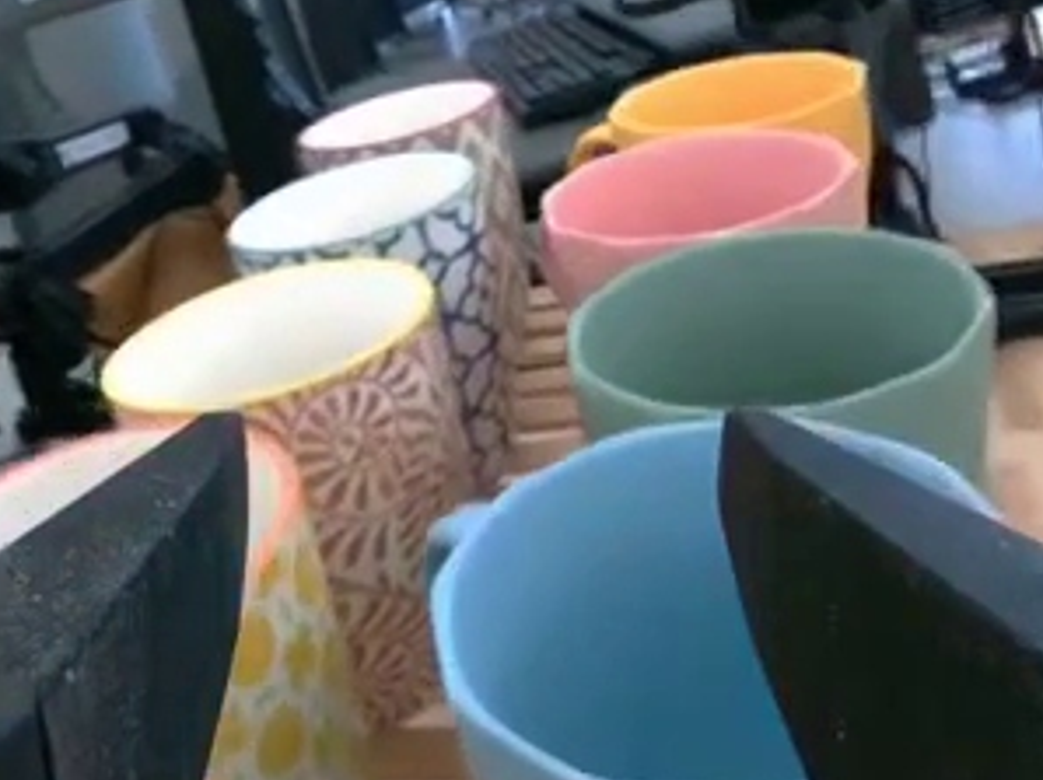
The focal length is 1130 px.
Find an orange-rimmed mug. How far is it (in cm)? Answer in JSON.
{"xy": [754, 92], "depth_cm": 43.4}
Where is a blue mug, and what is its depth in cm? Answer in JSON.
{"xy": [621, 624], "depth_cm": 21.3}
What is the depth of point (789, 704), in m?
0.093
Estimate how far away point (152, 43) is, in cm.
157.4
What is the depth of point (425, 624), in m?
0.290
